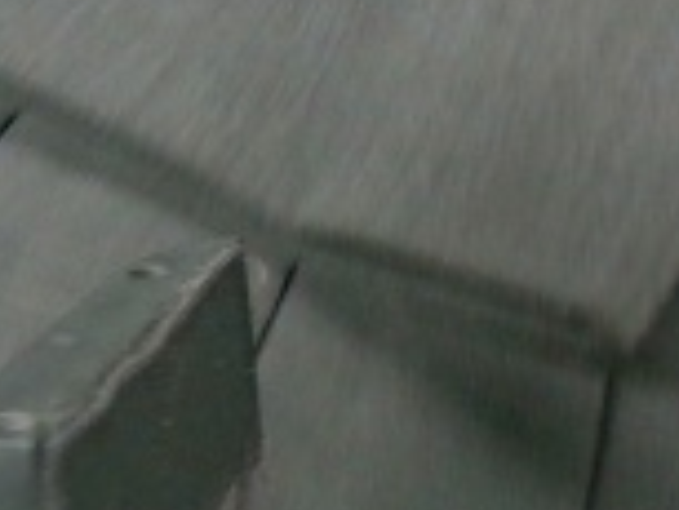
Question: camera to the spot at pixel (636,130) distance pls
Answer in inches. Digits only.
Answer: 5.8

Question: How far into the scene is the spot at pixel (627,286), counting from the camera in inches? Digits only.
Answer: 5.1

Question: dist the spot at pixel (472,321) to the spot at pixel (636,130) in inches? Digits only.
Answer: 1.6

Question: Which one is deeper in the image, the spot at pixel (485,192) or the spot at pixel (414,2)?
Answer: spot at pixel (414,2)

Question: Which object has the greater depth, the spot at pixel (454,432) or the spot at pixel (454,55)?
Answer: spot at pixel (454,55)

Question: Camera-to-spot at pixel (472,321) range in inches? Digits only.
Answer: 5.5

